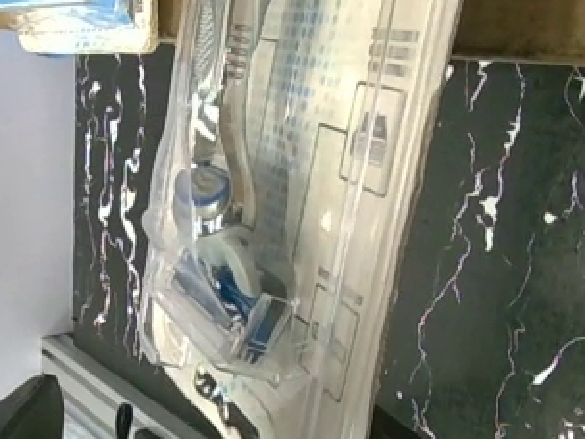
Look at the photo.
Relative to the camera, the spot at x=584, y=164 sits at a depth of 0.350 m.
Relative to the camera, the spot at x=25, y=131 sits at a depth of 0.729 m.
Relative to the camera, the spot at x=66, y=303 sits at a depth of 0.800 m.
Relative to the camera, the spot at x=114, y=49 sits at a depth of 0.213 m.
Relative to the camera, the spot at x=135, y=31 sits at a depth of 0.201 m.
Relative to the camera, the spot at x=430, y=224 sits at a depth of 0.412 m.
